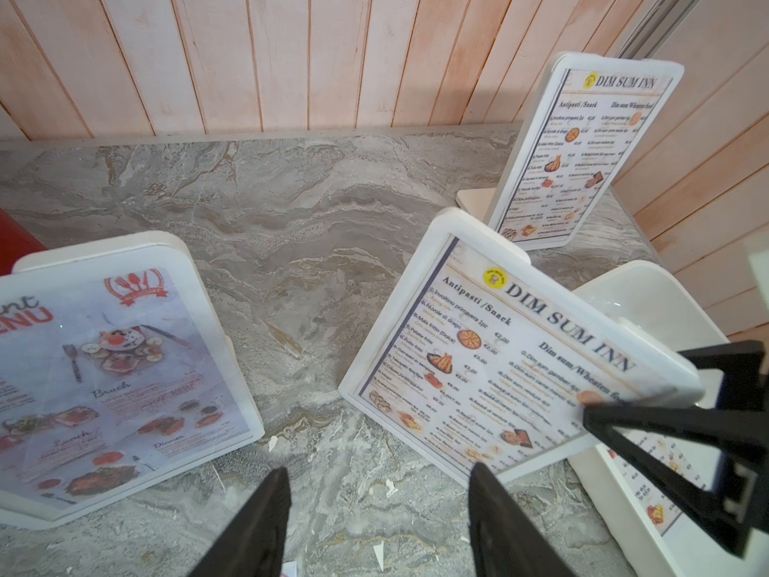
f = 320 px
Taking x to grow rightward, would the offset dx = x_object - x_centre for the red pencil cup at (x=0, y=239) be negative or positive?
Answer:
negative
If this photo were flipped vertically, would the red pencil cup at (x=0, y=239) appear on the right or left side of the gripper?
Answer:
left
